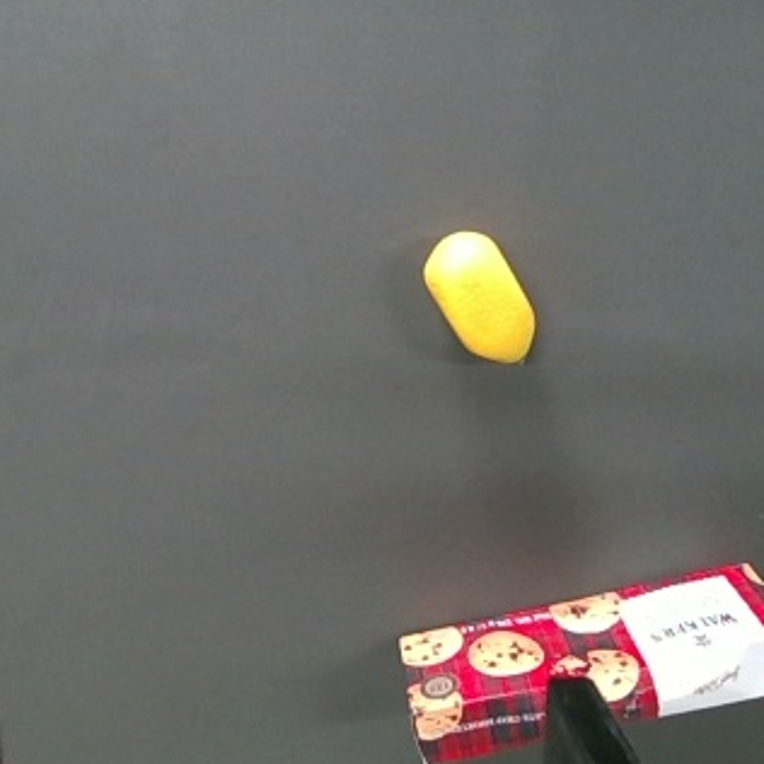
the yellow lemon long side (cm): 8.6
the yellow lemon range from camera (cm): 51.8
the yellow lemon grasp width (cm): 4.5
